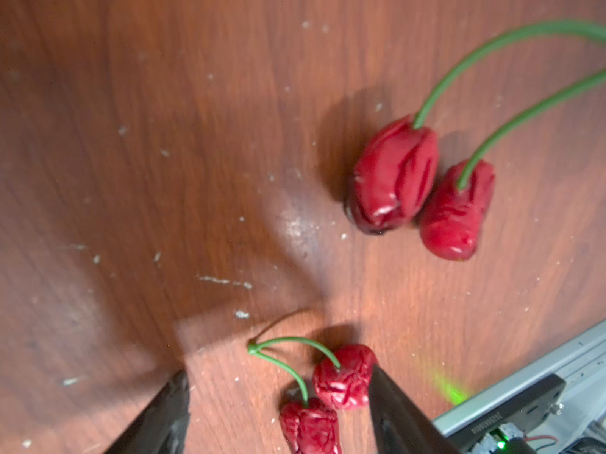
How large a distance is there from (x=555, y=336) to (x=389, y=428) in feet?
0.85

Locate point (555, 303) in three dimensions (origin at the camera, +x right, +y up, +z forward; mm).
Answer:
(193, -55, 213)

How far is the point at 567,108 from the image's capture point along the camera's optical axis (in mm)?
126

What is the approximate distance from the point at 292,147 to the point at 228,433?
12.4cm

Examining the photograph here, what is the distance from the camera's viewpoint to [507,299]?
17.8 centimetres

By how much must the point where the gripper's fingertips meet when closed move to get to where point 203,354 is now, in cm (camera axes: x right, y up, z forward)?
(-2.9, 0.9, 0.0)

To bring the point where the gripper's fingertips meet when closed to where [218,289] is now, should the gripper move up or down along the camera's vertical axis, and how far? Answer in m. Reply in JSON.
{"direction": "up", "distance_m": 0.033}

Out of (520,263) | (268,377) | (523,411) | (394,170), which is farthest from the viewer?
(523,411)

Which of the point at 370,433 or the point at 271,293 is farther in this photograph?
the point at 370,433

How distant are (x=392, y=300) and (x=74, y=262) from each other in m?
0.12

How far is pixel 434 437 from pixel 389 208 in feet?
0.18

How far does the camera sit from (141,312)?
76mm

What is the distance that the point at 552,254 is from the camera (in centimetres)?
17.8

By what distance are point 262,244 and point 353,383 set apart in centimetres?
6.9

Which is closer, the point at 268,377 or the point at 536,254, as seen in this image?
the point at 268,377

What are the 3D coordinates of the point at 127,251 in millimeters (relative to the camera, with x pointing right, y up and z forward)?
(-50, -7, 68)

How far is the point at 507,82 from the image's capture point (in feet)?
0.34

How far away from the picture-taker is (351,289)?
0.11m

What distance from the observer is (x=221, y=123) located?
0.07 meters

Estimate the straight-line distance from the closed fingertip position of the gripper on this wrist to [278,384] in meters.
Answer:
0.03

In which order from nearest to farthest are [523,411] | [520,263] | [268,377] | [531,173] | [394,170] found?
1. [394,170]
2. [268,377]
3. [531,173]
4. [520,263]
5. [523,411]

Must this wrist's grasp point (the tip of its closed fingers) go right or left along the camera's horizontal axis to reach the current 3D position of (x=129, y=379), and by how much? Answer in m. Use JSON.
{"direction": "left", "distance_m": 0.052}

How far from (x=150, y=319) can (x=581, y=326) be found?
364 mm

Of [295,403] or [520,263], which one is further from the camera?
[520,263]

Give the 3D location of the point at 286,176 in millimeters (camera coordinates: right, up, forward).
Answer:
(-6, 15, 81)

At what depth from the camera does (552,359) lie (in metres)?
0.25

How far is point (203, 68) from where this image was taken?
6.1 centimetres
